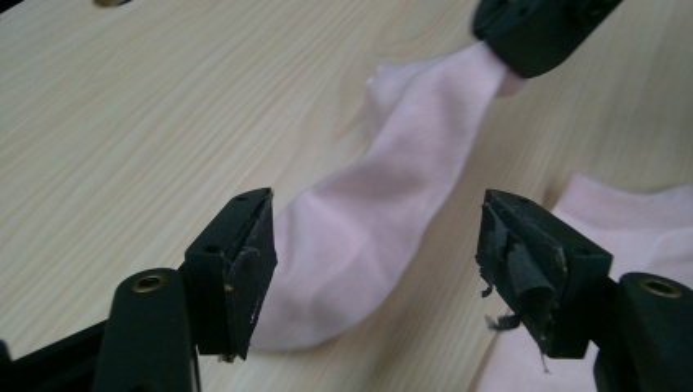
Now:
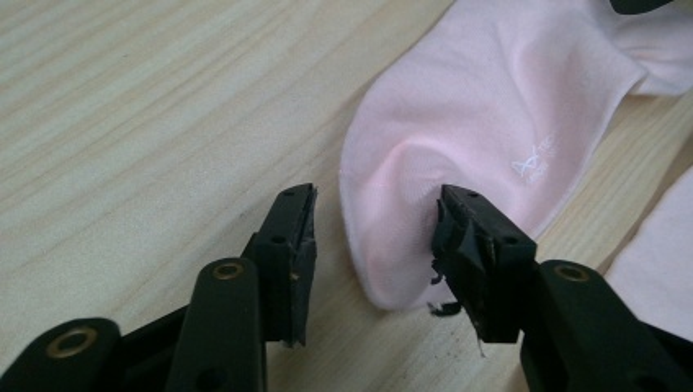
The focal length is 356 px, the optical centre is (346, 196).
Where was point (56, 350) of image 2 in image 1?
on the gripper
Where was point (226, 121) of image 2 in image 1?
hidden
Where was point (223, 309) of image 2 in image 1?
on the gripper
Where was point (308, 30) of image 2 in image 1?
hidden
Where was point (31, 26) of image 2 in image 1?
[37, 286]
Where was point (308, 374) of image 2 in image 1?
out of view
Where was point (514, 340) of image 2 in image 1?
on the gripper
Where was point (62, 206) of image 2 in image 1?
out of view
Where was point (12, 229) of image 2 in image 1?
out of view
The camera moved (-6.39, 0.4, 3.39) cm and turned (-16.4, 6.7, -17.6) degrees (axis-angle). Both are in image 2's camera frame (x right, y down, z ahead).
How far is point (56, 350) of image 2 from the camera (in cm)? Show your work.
Same point in image 1: it moves with the camera, so can't triangulate
Depth by eye ~ 5.3 cm
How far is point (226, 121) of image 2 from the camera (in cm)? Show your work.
Same point in image 1: hidden, so can't triangulate
Depth by eye ~ 12.0 cm
